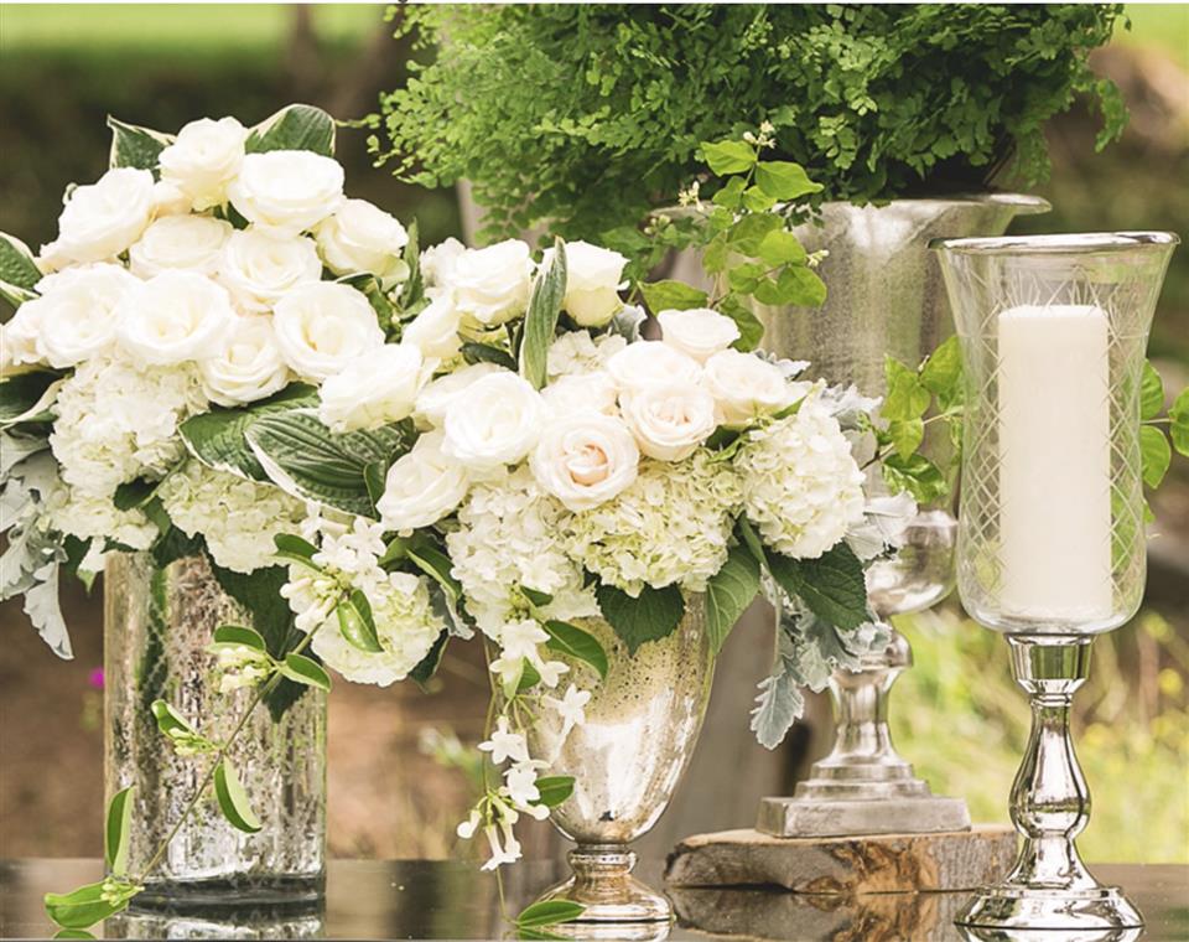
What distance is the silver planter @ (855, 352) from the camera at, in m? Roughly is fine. Maybe 2.2 metres.
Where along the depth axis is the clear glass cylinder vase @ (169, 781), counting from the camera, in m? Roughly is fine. Looks like 2.0 metres.
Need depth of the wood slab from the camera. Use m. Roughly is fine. I'd say 2.1 metres.
